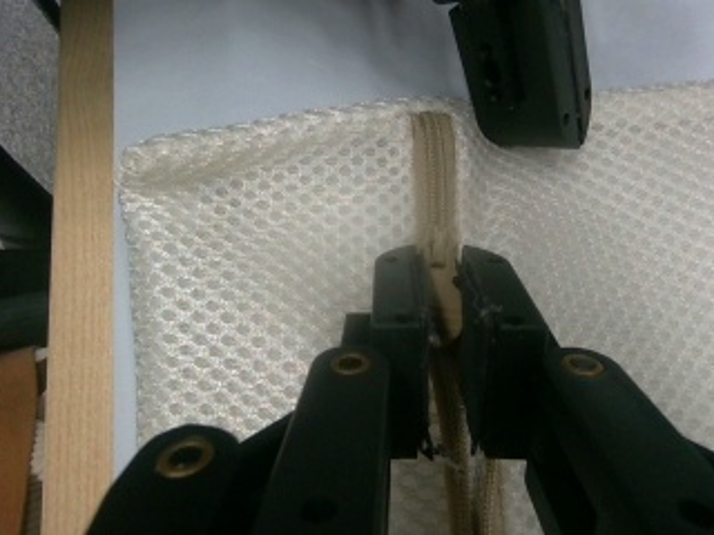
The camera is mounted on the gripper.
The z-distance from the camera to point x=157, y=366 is 12 cm.
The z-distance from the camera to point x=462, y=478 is 9 cm.
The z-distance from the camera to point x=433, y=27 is 15 cm.
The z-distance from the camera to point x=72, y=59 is 17 cm.
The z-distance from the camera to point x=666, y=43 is 14 cm.
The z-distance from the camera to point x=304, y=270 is 11 cm.
